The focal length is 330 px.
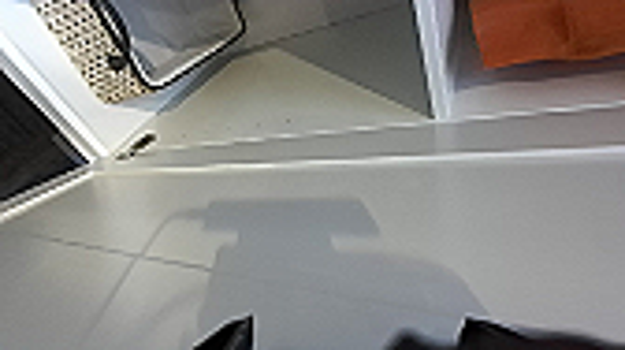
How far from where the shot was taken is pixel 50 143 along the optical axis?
725 millimetres

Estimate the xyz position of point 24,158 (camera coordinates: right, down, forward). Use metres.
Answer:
(-0.594, -0.041, 0.686)

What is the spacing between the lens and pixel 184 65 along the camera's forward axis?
71.3 centimetres

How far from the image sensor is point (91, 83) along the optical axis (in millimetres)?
704

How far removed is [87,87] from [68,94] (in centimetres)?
4.1

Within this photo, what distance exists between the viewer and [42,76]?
2.179 ft

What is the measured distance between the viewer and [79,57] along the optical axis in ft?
2.220

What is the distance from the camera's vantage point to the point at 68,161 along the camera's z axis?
0.755 meters

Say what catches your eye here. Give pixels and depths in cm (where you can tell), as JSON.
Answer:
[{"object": "white shelf", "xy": [537, 87]}, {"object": "pale tiled floor", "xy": [306, 225]}, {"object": "woven basket", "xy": [83, 46], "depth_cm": 66.1}]

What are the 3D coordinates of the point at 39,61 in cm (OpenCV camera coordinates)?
(-53.4, -23.5, 65.1)

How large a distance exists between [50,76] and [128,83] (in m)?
0.157

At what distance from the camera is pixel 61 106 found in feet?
2.271

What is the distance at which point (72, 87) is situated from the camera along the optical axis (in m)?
0.700
